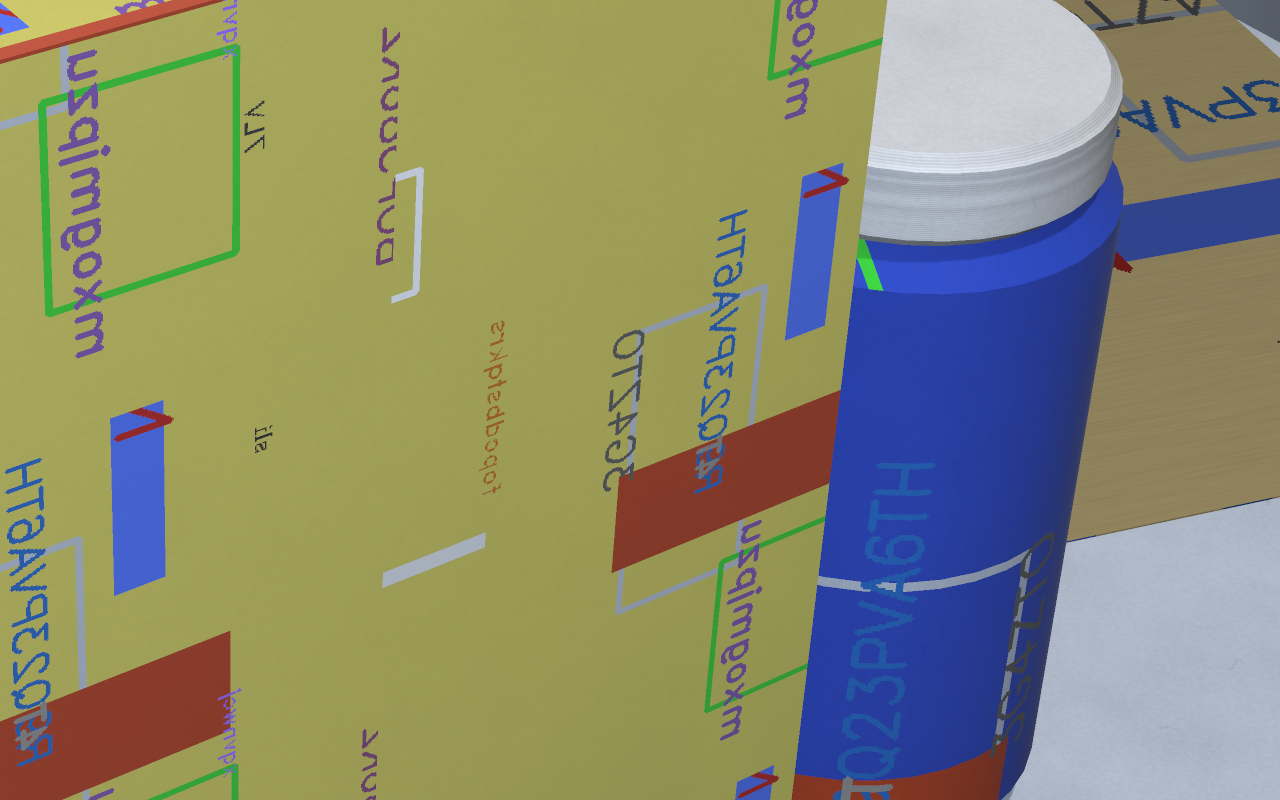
<question>Is the spot at pixel x=381, y=477 in excess of 20 centimeters from the lens? Write 1 for yes and 0 for no.</question>
<answer>1</answer>
<question>Is the spot at pixel x=293, y=725 in excess of 20 centimeters from the lens? Write 1 for yes and 0 for no.</question>
<answer>1</answer>
<question>Is the spot at pixel x=697, y=703 in excess of 20 centimeters from the lens? Write 1 for yes and 0 for no.</question>
<answer>1</answer>
<question>Is the spot at pixel x=343, y=261 in excess of 85 centimeters from the lens? Write 1 for yes and 0 for no.</question>
<answer>0</answer>
<question>Is the spot at pixel x=650, y=718 in excess of 90 centimeters from the lens? Write 1 for yes and 0 for no.</question>
<answer>0</answer>
